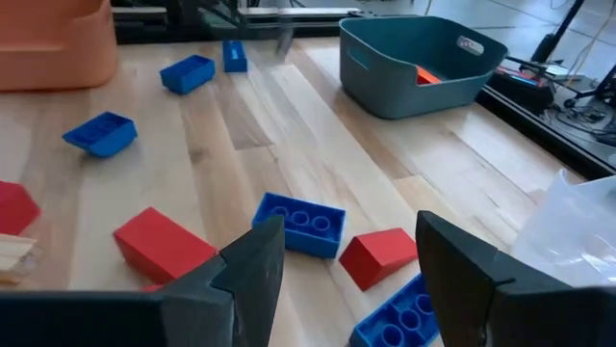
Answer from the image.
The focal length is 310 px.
**Question:** Say which is nearer to the lens: pixel (517, 221) or pixel (382, 320).
**Answer:** pixel (382, 320)

**Question:** Pixel (567, 49) to pixel (382, 320), how far?
**Answer:** about 381.0 cm

**Question:** Would you say pixel (79, 271) or pixel (500, 179) is farther from the camera?
**Answer:** pixel (500, 179)

**Question:** In this picture, how far from the camera is pixel (154, 160)?
**Answer:** about 28.9 cm

